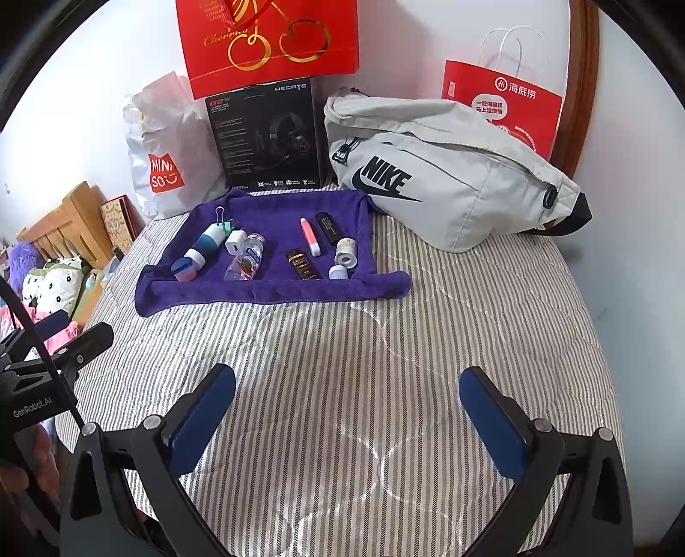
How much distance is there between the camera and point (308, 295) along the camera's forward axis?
0.316m

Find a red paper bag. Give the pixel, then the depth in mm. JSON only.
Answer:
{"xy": [501, 107], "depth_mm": 321}

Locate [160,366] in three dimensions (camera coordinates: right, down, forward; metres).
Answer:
(-0.248, 0.100, 0.271)

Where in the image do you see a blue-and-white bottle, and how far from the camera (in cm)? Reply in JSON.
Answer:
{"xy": [201, 251], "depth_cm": 36.1}

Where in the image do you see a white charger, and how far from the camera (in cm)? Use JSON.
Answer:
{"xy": [236, 241], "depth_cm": 37.0}

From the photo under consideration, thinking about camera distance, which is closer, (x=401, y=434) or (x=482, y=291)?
(x=401, y=434)

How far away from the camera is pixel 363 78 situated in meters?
0.394

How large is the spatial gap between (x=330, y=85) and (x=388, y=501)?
646 millimetres

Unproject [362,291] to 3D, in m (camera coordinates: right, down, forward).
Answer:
(0.017, 0.000, 0.303)

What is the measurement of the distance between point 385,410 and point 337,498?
0.337 feet

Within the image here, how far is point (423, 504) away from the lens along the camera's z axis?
0.582ft

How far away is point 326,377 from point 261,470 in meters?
0.123

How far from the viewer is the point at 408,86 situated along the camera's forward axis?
1.315ft

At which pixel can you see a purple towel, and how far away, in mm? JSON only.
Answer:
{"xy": [274, 294], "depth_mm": 315}

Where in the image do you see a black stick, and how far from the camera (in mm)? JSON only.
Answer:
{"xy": [330, 228], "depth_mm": 398}

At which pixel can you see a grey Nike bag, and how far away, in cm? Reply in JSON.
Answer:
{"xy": [450, 172], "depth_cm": 30.1}

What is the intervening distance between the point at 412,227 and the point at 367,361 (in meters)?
0.225

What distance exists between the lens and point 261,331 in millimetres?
307

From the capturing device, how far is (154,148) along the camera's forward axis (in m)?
0.326

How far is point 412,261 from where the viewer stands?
37.2 centimetres

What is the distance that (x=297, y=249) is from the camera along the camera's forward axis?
0.375m

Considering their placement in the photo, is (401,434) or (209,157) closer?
(401,434)

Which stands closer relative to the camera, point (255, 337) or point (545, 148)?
point (255, 337)
